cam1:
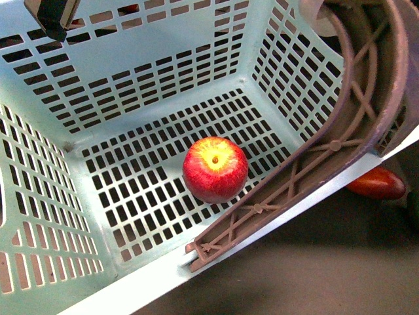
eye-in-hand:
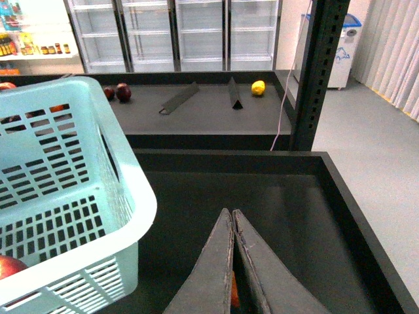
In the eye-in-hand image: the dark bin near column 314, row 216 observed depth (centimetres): 65.4
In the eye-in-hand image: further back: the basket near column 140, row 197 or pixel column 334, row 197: pixel column 334, row 197
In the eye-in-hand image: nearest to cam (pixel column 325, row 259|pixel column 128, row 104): pixel column 325, row 259
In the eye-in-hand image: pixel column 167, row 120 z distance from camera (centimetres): 109.9
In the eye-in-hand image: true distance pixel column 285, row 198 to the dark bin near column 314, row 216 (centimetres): 9.0
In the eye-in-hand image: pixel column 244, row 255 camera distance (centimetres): 7.5
